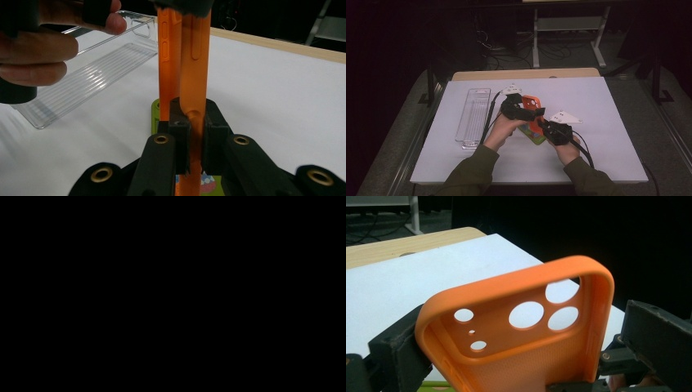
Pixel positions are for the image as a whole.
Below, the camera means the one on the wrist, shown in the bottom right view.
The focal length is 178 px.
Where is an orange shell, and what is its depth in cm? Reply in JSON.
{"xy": [517, 330], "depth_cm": 7.8}
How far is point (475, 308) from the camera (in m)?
0.067
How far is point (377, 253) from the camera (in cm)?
35.1
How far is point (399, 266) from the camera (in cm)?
31.2
